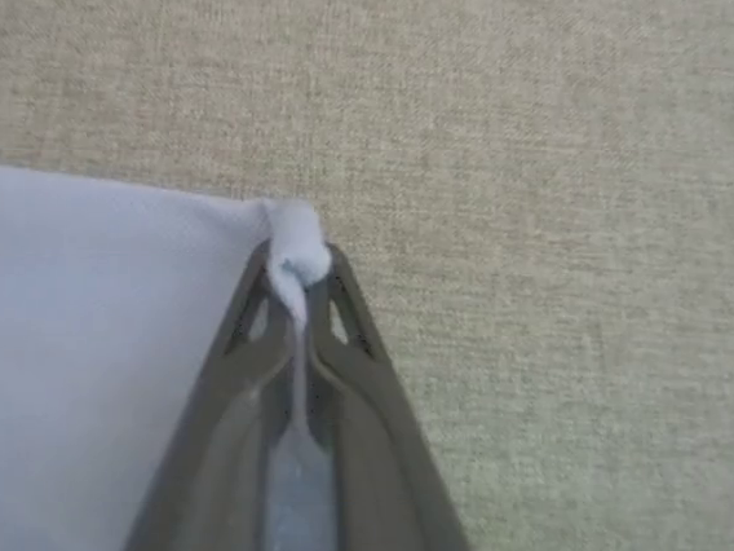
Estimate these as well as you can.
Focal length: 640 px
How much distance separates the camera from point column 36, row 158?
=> About 0.117 m from the camera.
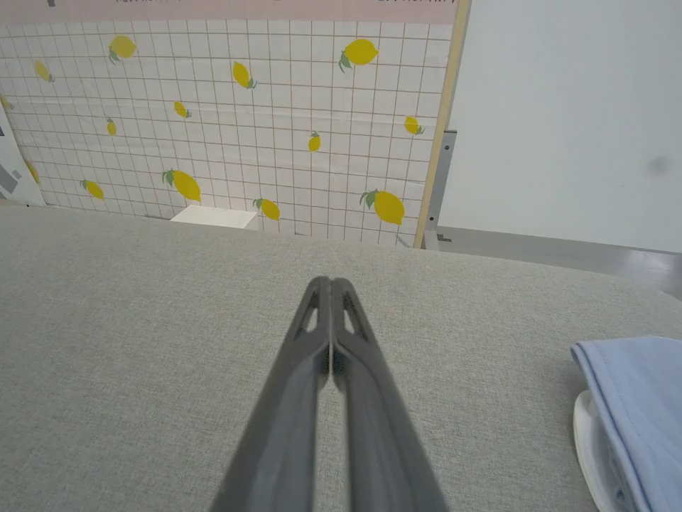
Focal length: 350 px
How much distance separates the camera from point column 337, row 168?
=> About 0.894 m from the camera.
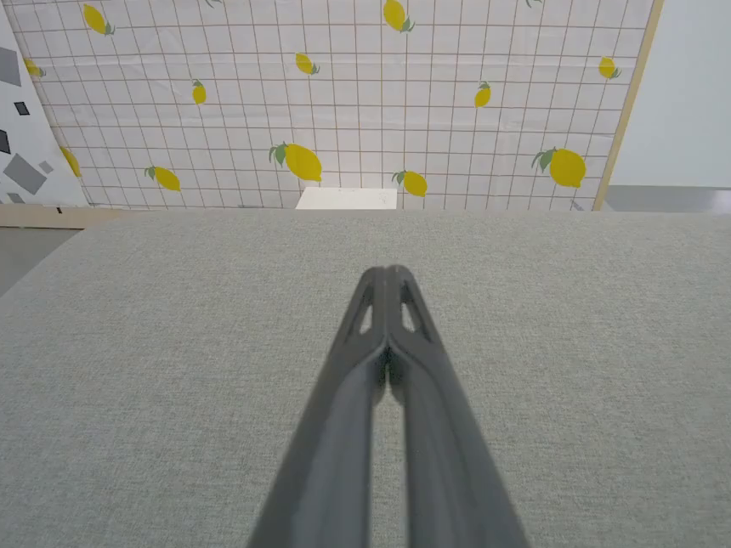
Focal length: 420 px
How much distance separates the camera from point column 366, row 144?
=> About 0.893 m from the camera.
